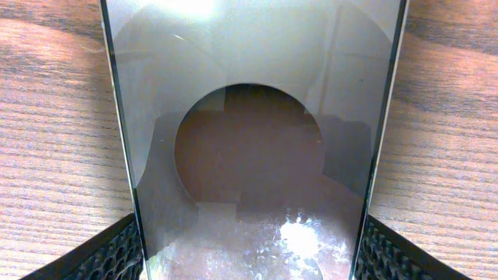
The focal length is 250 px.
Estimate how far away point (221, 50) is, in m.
0.067
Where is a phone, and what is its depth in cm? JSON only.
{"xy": [253, 80], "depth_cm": 7.0}
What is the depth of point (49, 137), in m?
0.084
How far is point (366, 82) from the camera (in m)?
0.072
